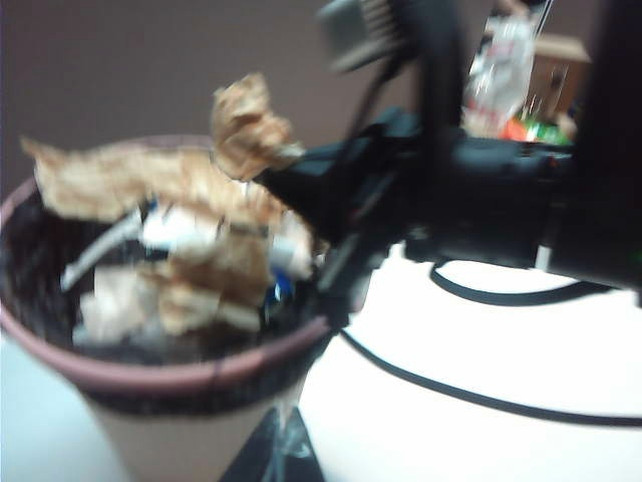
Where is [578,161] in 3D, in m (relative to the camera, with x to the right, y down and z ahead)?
(0.091, -0.030, 0.168)

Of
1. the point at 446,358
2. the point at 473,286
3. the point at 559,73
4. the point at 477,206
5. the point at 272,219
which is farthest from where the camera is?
the point at 559,73

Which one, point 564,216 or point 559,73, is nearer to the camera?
point 564,216

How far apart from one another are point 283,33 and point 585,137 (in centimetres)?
57.1

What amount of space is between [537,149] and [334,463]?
0.394 m

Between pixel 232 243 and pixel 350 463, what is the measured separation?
0.296 metres

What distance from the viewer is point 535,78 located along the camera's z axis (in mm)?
900

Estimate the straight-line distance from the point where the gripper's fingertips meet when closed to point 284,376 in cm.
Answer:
18.1

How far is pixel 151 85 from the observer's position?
59.1cm

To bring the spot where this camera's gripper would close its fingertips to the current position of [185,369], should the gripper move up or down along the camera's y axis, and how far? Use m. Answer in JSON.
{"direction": "down", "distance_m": 0.030}

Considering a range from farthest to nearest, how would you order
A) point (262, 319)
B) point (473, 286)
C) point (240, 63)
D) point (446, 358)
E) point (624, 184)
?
point (473, 286)
point (240, 63)
point (446, 358)
point (262, 319)
point (624, 184)

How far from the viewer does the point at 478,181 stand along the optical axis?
0.187m

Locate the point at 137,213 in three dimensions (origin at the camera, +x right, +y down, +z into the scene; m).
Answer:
(-0.141, -0.021, 0.337)

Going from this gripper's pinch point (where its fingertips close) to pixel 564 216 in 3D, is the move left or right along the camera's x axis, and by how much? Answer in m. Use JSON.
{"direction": "right", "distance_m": 0.100}

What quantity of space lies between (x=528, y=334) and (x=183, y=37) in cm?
60.3

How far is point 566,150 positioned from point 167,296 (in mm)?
235

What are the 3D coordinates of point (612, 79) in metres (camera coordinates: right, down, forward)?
(0.093, -0.053, 0.149)

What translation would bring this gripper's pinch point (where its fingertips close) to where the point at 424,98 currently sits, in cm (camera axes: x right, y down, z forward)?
(4.7, -9.4, 8.5)

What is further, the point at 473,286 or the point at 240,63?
the point at 473,286

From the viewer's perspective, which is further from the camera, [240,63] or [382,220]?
[240,63]

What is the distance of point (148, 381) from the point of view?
239 millimetres

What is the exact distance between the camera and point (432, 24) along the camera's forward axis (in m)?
0.166

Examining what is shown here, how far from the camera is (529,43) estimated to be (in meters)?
0.854

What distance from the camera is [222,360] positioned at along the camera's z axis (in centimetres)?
25.2

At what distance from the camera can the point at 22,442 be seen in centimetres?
44.9

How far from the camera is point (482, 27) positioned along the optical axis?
0.883 meters

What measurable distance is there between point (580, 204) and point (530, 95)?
85.6 cm
